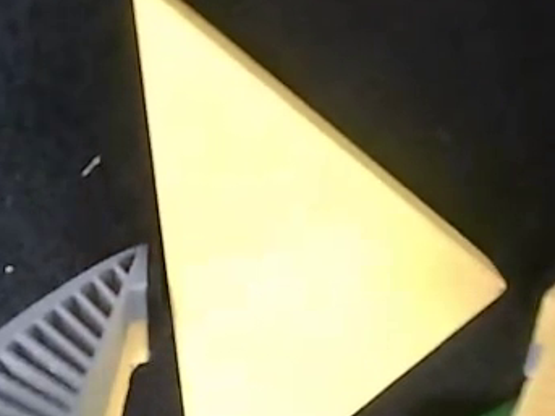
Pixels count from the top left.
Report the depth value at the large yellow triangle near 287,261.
Roughly 10.5cm.

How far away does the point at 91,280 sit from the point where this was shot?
It's about 10.2cm away.

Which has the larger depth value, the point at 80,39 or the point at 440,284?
I think the point at 440,284.

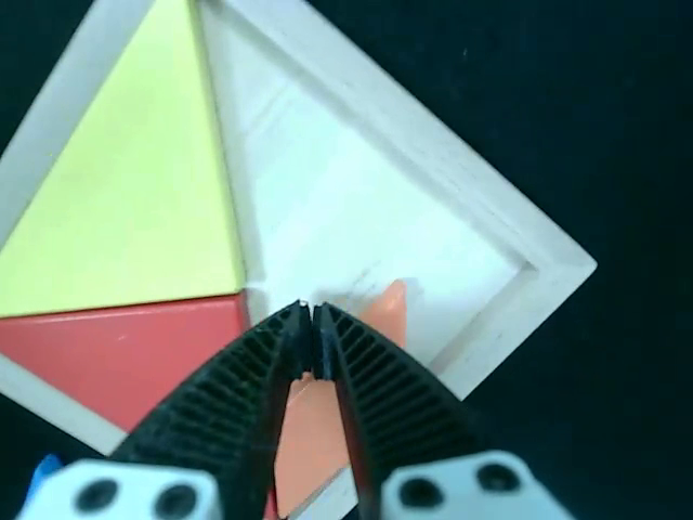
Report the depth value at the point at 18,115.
Roughly 11.3cm.

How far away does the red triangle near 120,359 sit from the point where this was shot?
It's about 12.7cm away.

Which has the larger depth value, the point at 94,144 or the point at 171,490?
I think the point at 94,144.

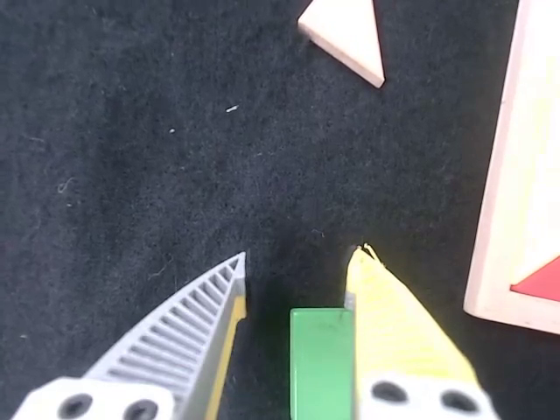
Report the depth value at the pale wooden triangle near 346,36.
Roughly 13.0cm.

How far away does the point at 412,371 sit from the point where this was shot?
It's about 7.8cm away.

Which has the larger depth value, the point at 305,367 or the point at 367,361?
I think the point at 305,367.

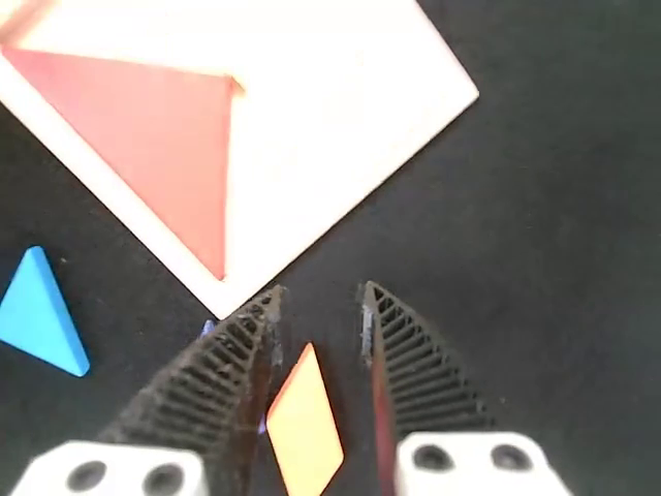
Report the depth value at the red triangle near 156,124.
Roughly 15.8cm.

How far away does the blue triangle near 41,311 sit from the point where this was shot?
It's about 15.9cm away.

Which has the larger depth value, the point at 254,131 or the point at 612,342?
I think the point at 612,342.

